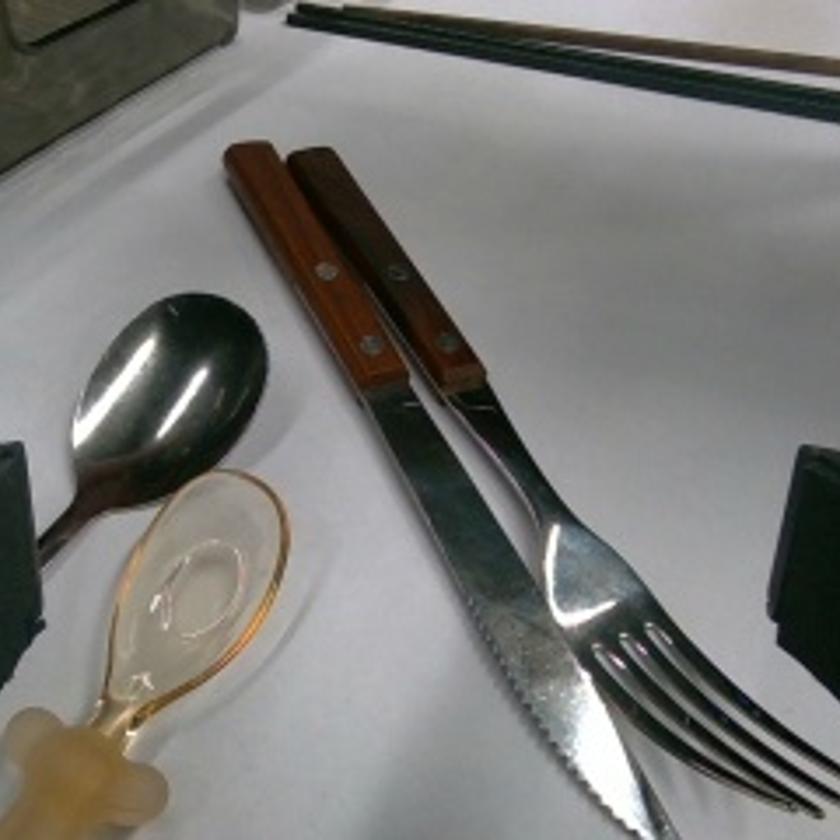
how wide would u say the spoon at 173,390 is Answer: 31 millimeters.
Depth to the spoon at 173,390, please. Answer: 160 millimeters.
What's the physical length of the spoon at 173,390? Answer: 54 millimeters.
